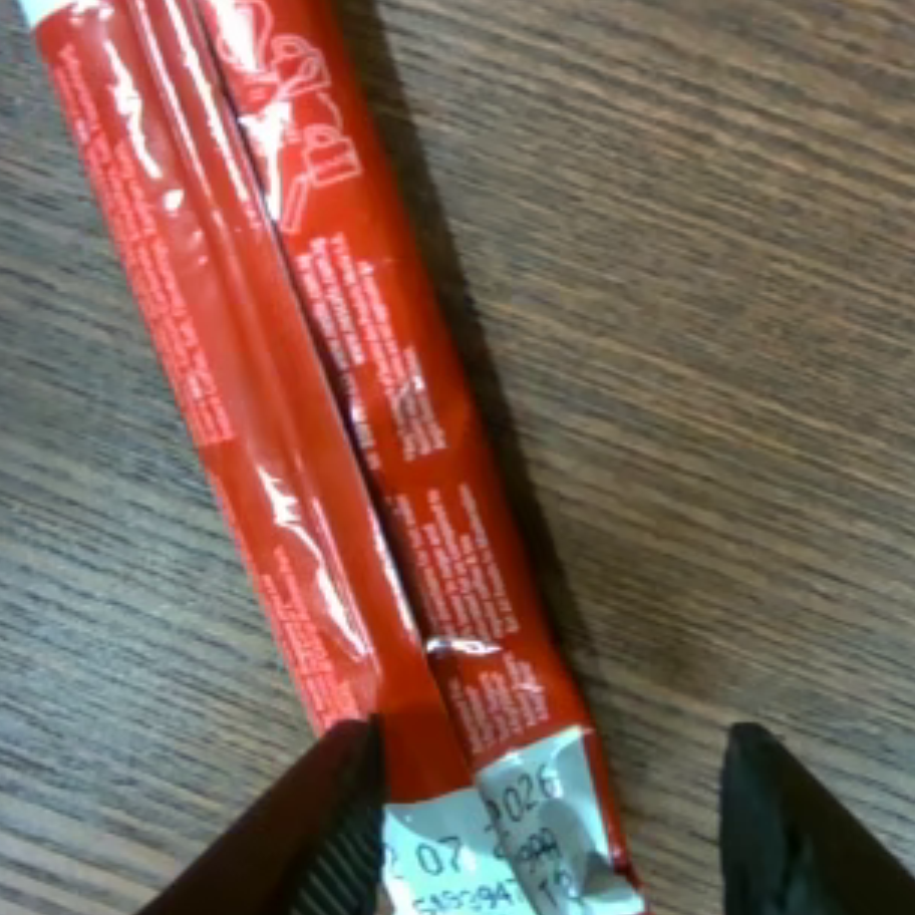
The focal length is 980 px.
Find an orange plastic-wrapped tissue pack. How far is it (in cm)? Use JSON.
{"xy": [182, 22], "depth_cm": 9.0}
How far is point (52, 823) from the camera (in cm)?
12.3
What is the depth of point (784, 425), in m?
0.099
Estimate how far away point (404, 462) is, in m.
0.095
